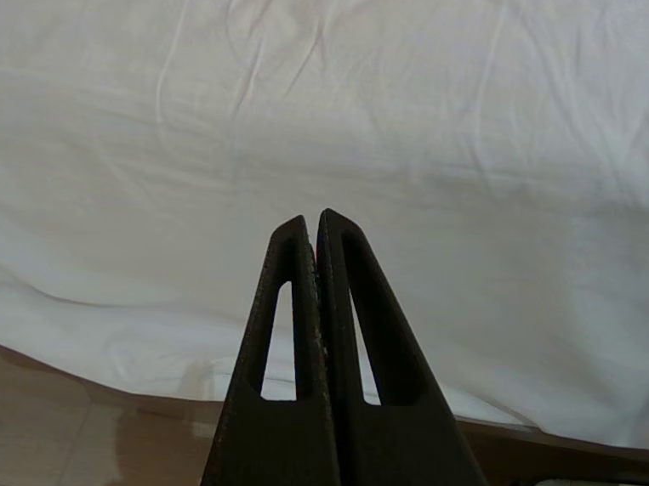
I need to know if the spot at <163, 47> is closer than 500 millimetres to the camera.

yes

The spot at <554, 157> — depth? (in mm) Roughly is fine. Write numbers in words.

three hundred twenty-four millimetres

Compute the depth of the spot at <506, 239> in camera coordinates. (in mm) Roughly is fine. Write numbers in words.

three hundred fifty-three millimetres

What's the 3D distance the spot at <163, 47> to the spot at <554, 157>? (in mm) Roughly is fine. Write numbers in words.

two hundred thirty-eight millimetres

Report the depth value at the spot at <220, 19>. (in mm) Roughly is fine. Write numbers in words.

three hundred forty-eight millimetres

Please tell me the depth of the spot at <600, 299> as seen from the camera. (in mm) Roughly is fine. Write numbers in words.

three hundred seventy-two millimetres

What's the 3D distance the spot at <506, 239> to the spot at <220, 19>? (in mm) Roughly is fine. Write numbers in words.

two hundred twenty-four millimetres

